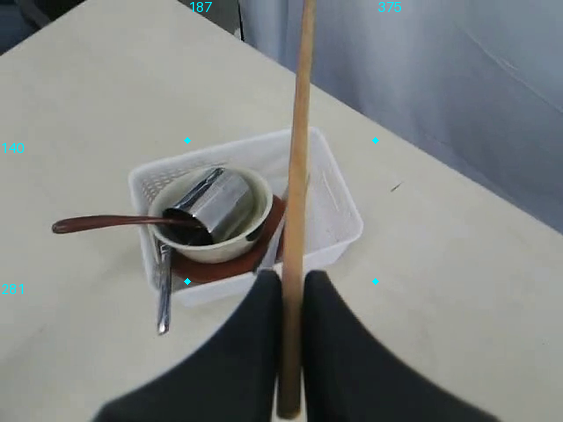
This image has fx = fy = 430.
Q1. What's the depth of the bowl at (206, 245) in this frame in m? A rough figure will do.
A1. 0.43 m

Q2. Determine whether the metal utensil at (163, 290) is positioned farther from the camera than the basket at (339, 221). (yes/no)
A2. No

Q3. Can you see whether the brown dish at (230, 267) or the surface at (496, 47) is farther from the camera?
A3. The surface at (496, 47)

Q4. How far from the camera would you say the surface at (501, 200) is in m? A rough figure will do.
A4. 0.55 m

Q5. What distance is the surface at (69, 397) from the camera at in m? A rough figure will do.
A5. 0.44 m

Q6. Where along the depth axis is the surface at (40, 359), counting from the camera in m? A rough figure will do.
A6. 0.46 m

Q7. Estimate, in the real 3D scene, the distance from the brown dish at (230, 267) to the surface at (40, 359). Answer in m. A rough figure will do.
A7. 0.22 m

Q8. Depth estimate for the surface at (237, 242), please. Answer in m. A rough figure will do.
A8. 0.41 m

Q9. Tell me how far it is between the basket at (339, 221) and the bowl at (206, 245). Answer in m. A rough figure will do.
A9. 0.16 m

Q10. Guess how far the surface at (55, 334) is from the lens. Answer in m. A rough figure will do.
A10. 0.47 m

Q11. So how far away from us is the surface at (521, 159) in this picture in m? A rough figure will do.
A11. 0.85 m

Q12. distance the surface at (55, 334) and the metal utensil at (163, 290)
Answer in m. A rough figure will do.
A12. 0.16 m

